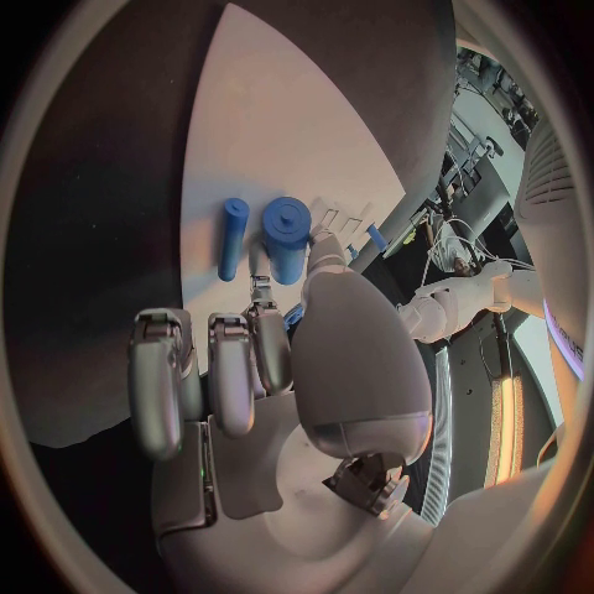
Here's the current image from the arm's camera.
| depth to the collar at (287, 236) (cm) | 11 |
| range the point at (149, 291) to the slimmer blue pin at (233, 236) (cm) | 7 |
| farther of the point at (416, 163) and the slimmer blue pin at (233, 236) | point at (416, 163) |
